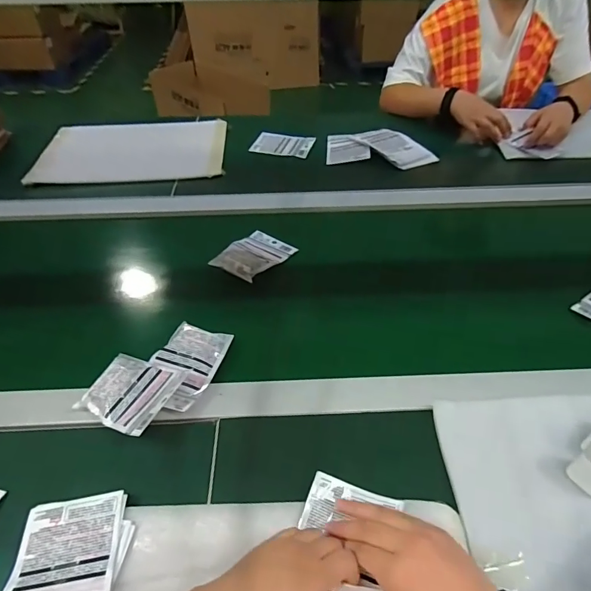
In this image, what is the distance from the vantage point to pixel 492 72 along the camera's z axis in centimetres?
110.5

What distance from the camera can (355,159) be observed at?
0.959m

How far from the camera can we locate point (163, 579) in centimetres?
38.8

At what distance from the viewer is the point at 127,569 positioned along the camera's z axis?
1.286 feet

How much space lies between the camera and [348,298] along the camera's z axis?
35.00 inches

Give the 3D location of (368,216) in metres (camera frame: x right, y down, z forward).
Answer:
(0.152, -0.164, 0.881)

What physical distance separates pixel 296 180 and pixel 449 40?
1.855ft

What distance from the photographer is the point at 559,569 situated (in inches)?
16.53

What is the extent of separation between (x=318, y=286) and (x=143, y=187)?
0.410 metres

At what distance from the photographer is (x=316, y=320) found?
2.910 ft

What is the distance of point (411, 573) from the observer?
333 mm

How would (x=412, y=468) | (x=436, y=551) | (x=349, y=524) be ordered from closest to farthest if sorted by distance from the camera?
(x=436, y=551) → (x=349, y=524) → (x=412, y=468)

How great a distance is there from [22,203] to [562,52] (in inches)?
51.78

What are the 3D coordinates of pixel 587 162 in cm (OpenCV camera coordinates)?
(65.3, -29.6, 93.6)

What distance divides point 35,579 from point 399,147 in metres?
0.941

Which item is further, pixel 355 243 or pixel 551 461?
pixel 355 243

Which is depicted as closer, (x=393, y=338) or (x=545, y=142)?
(x=393, y=338)

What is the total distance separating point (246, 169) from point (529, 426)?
0.738 metres

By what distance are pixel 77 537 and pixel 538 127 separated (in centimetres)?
110.6

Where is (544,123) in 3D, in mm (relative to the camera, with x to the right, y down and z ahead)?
(551, -380, 933)

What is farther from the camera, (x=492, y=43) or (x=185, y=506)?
(x=492, y=43)

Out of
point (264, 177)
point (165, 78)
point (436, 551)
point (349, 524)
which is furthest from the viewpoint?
point (165, 78)

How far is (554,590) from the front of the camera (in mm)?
415
